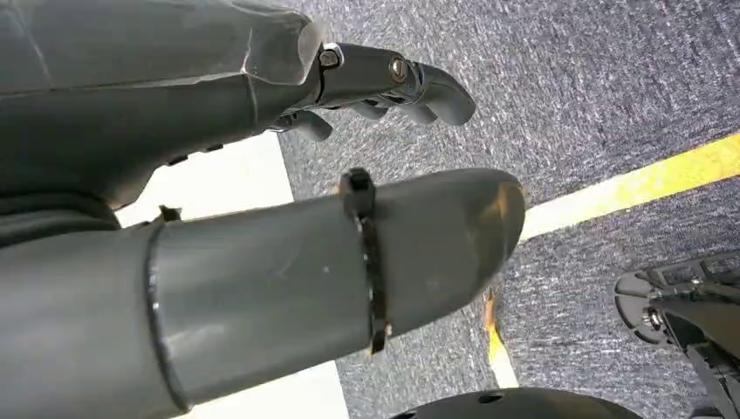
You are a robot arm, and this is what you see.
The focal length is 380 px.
In this photo, of the surface at 633,85 and the surface at 522,72, the one closer to the camera is the surface at 633,85.
In this photo, of the surface at 541,71 and the surface at 494,292, the one closer to the camera is the surface at 541,71.
In this photo, of the surface at 632,186 and the surface at 553,289, the one closer to the camera is the surface at 632,186.
